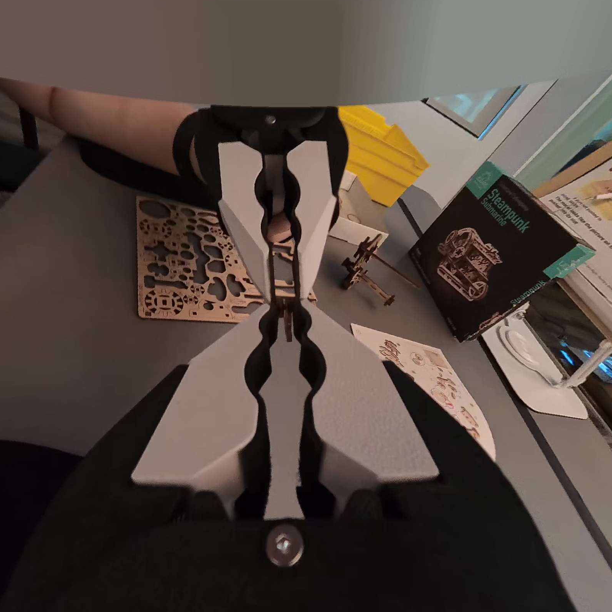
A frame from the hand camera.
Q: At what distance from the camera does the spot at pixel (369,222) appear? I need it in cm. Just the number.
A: 54.7
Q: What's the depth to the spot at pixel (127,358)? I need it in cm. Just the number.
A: 21.5
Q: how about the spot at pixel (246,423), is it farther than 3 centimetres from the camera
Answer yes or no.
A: yes
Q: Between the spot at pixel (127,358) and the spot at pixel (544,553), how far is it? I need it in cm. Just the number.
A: 23.5
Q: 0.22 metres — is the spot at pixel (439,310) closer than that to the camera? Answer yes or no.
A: no
